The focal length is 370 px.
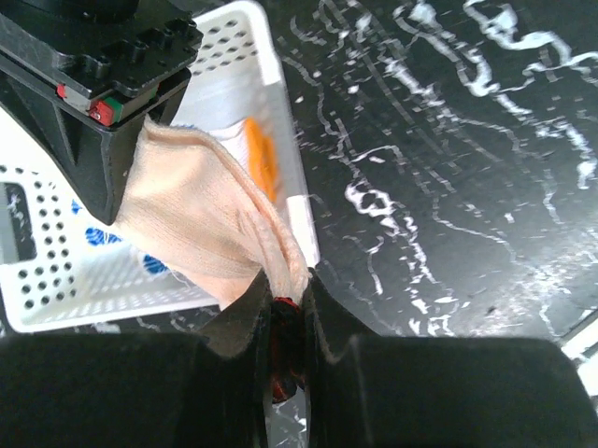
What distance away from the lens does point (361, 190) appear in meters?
0.320

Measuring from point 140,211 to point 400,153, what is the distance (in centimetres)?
21.6

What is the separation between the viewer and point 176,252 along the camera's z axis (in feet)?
0.619

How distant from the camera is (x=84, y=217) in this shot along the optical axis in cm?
40.9

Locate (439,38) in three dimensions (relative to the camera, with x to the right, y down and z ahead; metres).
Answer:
(0.120, -0.154, 0.296)

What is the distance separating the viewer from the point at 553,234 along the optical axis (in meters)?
0.280

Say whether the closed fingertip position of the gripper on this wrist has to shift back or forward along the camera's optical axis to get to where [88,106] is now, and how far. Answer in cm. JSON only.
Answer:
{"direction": "back", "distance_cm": 3.3}

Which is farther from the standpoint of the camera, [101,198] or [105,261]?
[105,261]

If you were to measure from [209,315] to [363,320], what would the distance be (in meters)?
0.154

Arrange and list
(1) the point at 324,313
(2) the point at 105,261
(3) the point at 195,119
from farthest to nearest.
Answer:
(2) the point at 105,261, (3) the point at 195,119, (1) the point at 324,313

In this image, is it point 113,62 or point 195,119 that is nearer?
point 113,62

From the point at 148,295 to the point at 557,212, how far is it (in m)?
0.361

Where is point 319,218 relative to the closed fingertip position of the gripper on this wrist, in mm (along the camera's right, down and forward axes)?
(25, -26, 182)

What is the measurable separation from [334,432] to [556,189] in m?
0.308

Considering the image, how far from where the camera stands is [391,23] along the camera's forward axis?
0.306 m

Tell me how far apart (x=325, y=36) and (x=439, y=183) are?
16.3 centimetres

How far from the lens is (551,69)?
0.275 meters

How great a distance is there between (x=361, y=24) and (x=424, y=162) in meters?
0.131

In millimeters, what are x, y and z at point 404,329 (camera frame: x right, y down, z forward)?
(97, 88, 316)

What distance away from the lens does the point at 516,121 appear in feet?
0.929

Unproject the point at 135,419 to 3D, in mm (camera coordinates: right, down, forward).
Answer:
(-13, 16, 30)

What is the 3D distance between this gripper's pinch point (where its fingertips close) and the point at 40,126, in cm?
12.6

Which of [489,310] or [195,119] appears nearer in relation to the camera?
[489,310]

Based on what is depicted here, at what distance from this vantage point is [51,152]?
165 millimetres

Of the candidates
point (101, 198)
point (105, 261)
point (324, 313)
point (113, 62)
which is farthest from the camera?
point (105, 261)

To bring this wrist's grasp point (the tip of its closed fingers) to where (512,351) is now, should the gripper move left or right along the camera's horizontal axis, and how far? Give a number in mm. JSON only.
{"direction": "right", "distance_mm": 21}

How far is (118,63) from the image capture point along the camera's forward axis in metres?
0.125
